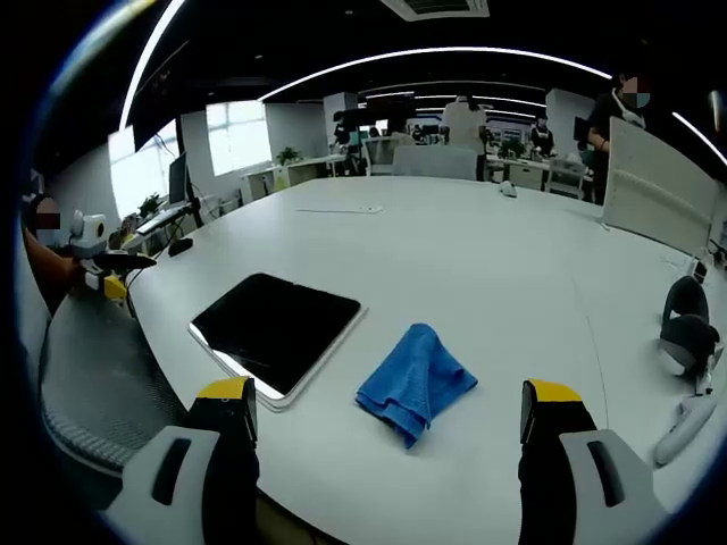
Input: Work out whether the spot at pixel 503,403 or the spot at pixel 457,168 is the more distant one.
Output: the spot at pixel 457,168
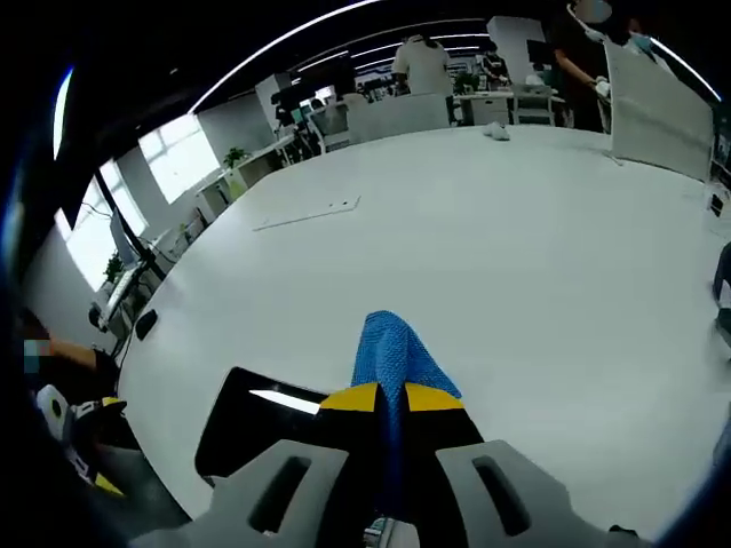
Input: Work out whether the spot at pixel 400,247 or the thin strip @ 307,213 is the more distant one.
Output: the thin strip @ 307,213
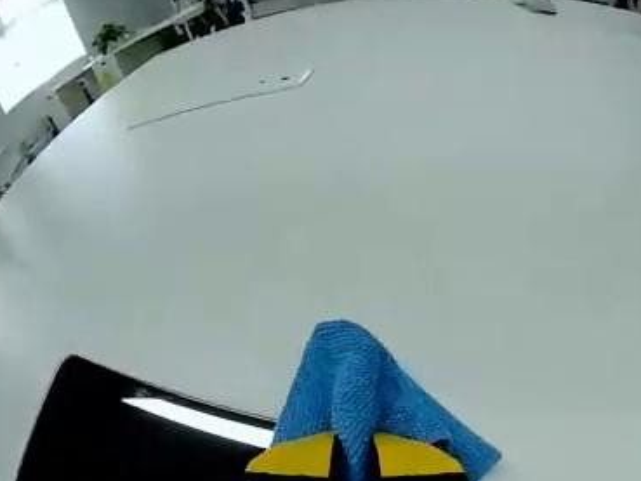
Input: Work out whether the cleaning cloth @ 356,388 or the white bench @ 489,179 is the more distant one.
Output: the white bench
